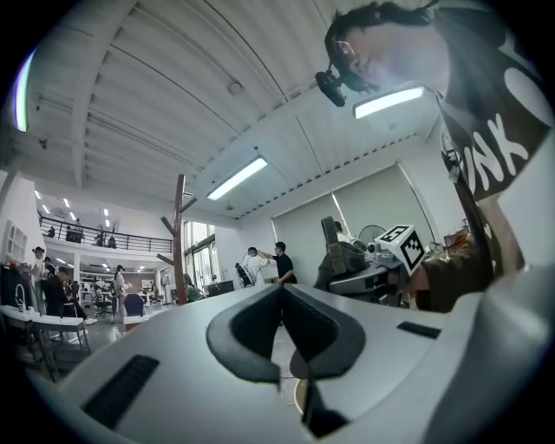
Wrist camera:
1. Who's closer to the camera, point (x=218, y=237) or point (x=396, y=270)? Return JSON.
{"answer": "point (x=396, y=270)"}
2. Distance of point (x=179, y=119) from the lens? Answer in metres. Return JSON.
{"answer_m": 1.03}
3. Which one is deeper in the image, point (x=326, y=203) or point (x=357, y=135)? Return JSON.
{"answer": "point (x=326, y=203)"}
